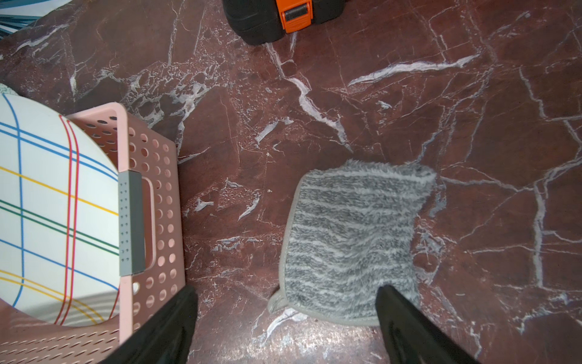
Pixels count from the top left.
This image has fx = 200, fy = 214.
Going 0.05 metres along the direction the fingers point: short of the grey cloth seen at (352, 239) still?
(A) No
(B) Yes
(B)
side-to-side offset of the grey cloth seen at (352, 239) from fingertips
(A) 0.053 metres left
(B) 0.053 metres right
(B)
